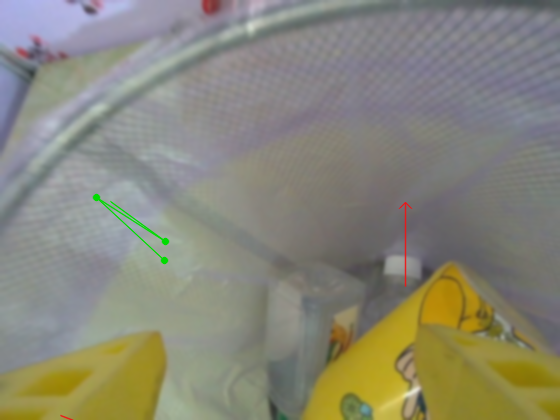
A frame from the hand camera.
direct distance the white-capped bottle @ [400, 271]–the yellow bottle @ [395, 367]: 12.2 cm.
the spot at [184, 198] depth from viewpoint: 15.4 cm.
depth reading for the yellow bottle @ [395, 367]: 17.2 cm.
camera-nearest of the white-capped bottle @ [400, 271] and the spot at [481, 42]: The spot at [481, 42].
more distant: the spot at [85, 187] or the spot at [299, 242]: The spot at [299, 242].
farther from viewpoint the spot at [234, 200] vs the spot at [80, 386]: The spot at [234, 200].
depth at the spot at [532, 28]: 7.8 cm.
